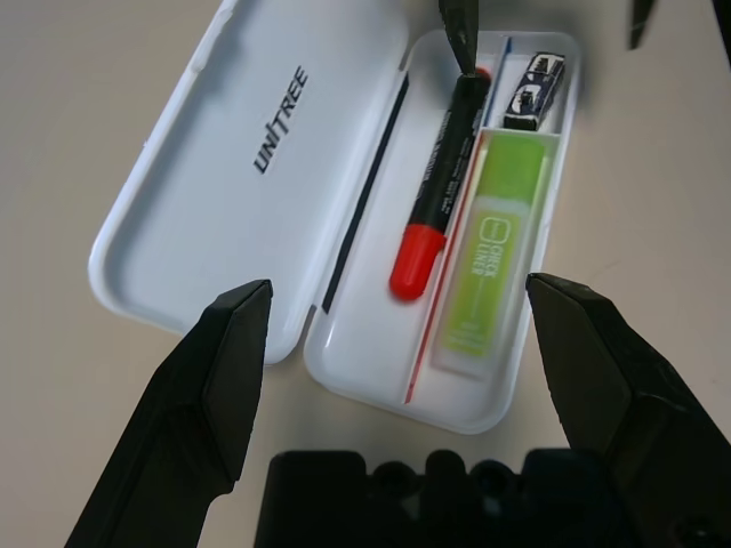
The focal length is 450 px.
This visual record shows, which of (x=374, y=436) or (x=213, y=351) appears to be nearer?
(x=213, y=351)

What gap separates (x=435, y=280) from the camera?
19.9cm

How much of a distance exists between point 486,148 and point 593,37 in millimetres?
97

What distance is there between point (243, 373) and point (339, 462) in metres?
0.042

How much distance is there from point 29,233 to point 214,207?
0.179 metres

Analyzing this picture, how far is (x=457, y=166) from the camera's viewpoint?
209mm

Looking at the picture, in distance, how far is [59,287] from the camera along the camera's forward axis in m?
0.248

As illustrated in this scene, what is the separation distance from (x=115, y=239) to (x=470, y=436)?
14.3 centimetres

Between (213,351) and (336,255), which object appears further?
(336,255)

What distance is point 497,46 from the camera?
0.245 meters

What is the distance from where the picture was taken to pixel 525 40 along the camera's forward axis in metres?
0.242

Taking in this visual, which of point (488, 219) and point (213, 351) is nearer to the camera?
point (213, 351)

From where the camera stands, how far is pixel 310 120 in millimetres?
201

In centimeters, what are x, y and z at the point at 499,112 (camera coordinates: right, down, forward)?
(6.8, -8.4, 23.1)

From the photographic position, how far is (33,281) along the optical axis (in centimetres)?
25.4

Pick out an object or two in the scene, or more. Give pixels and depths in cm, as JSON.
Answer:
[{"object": "light-green bar", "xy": [491, 252], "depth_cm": 18.9}, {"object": "red marker", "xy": [440, 188], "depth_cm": 20.5}]

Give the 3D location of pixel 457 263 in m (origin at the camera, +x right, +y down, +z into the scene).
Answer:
(0.039, -0.006, 0.195)

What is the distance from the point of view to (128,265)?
0.142 meters
